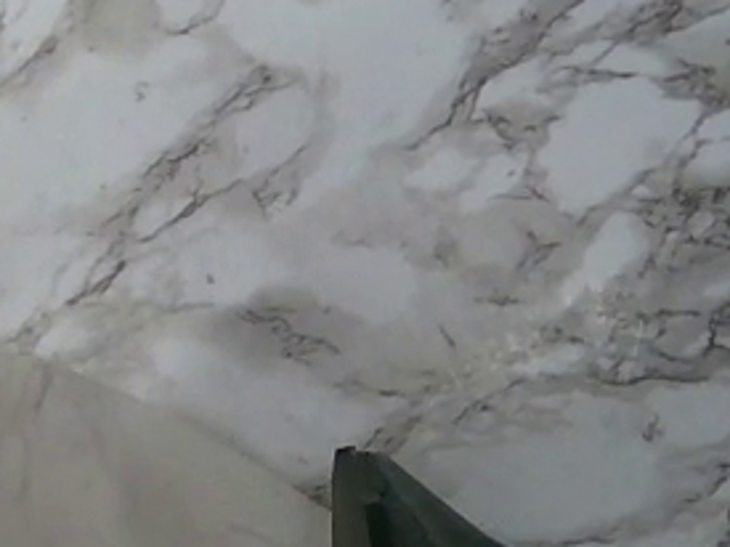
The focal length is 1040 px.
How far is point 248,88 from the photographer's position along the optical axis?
423 millimetres

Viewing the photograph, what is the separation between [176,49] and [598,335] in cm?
20.2

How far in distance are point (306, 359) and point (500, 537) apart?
98 millimetres

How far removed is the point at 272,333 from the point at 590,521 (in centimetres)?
13.7

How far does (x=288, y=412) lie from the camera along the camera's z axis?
1.334ft

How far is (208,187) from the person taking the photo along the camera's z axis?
0.421 metres

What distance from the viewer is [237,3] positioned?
42.8 cm

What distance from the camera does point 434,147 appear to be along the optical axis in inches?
16.18

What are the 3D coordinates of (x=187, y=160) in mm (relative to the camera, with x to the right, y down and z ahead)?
(-73, -46, 424)

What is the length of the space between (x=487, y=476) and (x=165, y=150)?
181 mm

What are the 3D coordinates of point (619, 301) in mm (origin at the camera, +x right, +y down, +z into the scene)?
(91, 11, 396)

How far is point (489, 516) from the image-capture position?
0.393m

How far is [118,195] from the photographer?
426 millimetres

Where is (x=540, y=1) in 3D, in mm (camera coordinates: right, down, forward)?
(64, -101, 412)

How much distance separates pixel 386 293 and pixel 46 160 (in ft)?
0.509

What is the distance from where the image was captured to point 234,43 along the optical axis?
0.426m

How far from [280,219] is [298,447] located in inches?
3.55

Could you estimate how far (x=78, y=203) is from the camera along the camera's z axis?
428 mm
